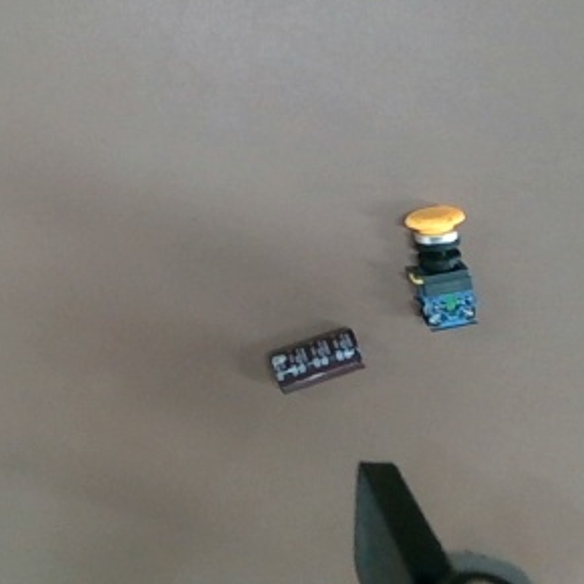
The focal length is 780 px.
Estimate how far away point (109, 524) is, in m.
0.595
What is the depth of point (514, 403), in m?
0.563
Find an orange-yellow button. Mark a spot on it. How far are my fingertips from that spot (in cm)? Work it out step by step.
Where the fingertips would meet: at (136, 482), depth ≈ 16.4 cm
Orange-yellow button: at (435, 220), depth ≈ 52.0 cm
Forward = object depth - fingertip depth = 52.0 - 16.4 = 35.6 cm
Right of the fingertips ≈ 17.6 cm
Down from the fingertips ≈ -4.5 cm
Distance = √(forward² + right² + down²) = √(35.6² + 17.6² + (-4.5)²) = 40.0 cm
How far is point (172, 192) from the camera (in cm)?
55.5
